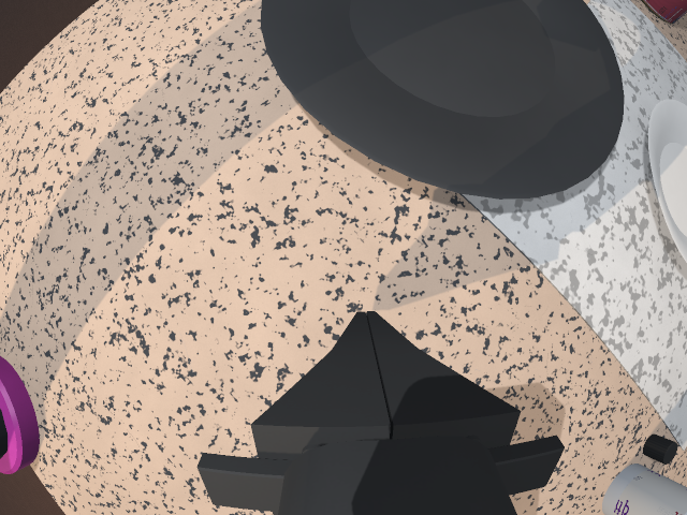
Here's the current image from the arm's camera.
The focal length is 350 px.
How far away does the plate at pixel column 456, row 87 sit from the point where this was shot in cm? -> 18.5cm
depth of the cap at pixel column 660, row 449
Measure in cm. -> 15.4cm
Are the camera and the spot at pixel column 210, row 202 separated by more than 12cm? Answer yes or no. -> yes
